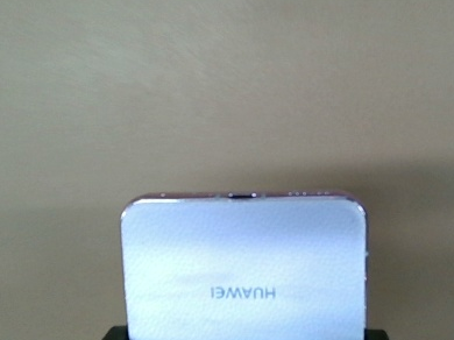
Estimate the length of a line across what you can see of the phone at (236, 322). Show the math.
Physical size ~ 7.4 cm
Edge pixels: (128, 322), (364, 322)
Size in the image = 364 - 128 = 236 px
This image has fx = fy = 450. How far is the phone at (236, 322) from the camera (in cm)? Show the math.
Distance from the camera = focal length * physical size / size in the image = 450 * 7.4 / 236 = 14.1 cm
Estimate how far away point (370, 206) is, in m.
0.27
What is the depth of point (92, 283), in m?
0.27
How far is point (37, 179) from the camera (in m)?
0.26
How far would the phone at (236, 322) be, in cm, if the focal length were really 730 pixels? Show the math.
Distance from the camera = focal length * physical size / size in the image = 730 * 7.4 / 236 = 22.9 cm
